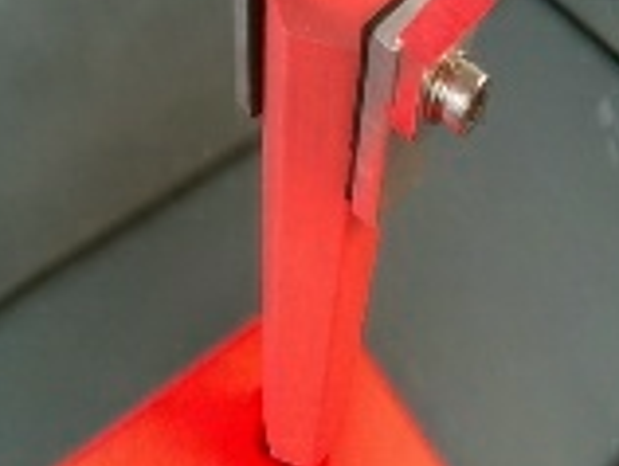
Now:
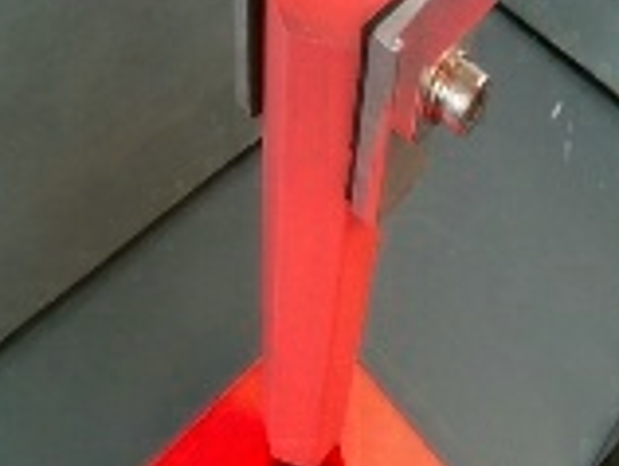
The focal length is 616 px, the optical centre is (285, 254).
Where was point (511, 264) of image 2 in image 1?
[537, 266]
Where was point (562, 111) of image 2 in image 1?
[610, 116]
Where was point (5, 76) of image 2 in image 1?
[45, 32]
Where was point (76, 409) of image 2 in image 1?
[89, 354]
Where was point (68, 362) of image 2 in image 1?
[87, 310]
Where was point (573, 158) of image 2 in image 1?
[618, 165]
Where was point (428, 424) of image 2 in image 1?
[433, 415]
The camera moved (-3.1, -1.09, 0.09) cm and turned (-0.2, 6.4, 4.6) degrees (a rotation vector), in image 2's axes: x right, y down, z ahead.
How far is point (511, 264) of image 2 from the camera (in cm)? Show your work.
In image 1: (537, 266)
Lens distortion: small
With the camera's turn undone = (537, 266) rotated by (0.2, -6.4, -4.6) degrees = (460, 247)
Parallax in x = 460 - 511 = -51 px
Pixels from centre = 460 - 285 = 175 px
Depth = (focal length * move right - pixels from centre * move ahead) / parallax = (616 * (-3.1) - 175 * 0.09) / (-51) = (-1909.6 - 15.75) / (-51) = -1925.35 / (-51) = 37.8 cm
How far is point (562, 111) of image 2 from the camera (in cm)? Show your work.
In image 1: (610, 116)
Lens distortion: small, but non-square pixels can throw off triangulation
Depth by eye ≈ 45.2 cm
